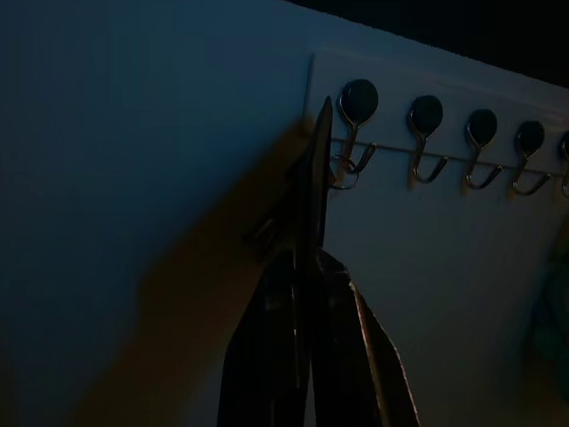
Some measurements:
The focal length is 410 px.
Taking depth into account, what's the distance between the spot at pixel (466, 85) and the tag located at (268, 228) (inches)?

About 5.4 inches

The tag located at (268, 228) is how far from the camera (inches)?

About 7.4 inches

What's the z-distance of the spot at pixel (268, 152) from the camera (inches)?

About 7.3 inches

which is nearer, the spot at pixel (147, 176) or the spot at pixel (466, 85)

The spot at pixel (147, 176)

